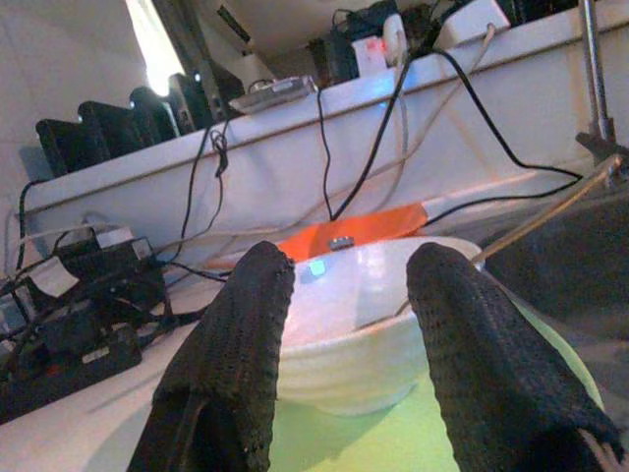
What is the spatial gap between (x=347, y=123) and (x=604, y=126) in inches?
13.19

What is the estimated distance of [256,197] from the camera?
0.62 m

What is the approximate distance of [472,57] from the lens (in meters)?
0.52

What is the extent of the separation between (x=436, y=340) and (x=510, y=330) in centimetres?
1.7

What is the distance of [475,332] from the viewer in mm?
67

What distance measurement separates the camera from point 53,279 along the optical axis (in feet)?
1.71

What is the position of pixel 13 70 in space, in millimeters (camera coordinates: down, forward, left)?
(-312, 726, 565)

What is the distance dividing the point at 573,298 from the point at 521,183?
0.561ft

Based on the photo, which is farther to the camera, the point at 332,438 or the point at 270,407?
the point at 332,438

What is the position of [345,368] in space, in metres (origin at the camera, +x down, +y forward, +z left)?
(0.054, 0.165, -0.011)

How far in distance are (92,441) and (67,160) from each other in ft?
1.85

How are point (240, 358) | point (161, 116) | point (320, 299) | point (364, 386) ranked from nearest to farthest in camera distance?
point (240, 358)
point (364, 386)
point (320, 299)
point (161, 116)

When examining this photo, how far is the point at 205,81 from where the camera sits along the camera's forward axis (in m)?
0.63

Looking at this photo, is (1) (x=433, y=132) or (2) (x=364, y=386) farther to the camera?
(1) (x=433, y=132)

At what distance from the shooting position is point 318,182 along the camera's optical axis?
1.967 ft

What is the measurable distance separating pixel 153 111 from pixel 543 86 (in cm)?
60.4

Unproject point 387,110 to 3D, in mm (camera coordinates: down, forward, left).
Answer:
(-164, 506, -88)

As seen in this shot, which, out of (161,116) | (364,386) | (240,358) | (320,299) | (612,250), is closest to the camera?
(240,358)

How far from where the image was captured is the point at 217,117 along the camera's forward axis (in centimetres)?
63.5

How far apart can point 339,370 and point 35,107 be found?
862 millimetres

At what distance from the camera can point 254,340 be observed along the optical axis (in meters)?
0.07

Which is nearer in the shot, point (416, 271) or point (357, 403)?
point (416, 271)

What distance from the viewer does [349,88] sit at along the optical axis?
55.8cm
